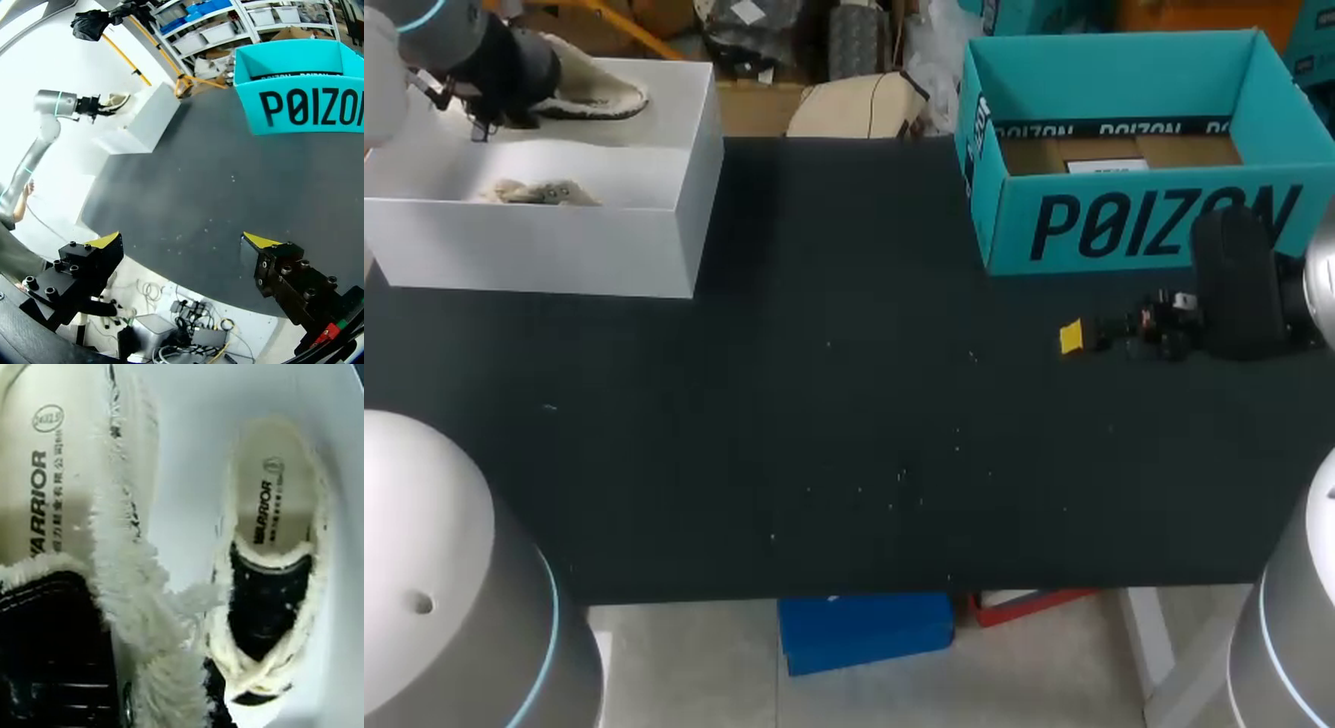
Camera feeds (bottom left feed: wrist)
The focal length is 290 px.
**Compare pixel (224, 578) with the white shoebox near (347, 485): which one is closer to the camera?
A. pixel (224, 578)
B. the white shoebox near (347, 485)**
A. pixel (224, 578)

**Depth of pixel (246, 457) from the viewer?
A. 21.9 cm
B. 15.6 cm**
A. 21.9 cm

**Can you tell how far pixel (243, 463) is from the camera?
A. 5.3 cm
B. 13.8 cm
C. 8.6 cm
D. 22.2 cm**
D. 22.2 cm

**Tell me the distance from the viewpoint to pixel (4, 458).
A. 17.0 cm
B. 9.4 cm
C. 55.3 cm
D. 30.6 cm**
B. 9.4 cm

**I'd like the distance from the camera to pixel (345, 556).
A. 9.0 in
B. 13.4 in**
A. 9.0 in

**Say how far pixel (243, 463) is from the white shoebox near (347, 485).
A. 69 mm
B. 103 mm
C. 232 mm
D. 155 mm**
B. 103 mm

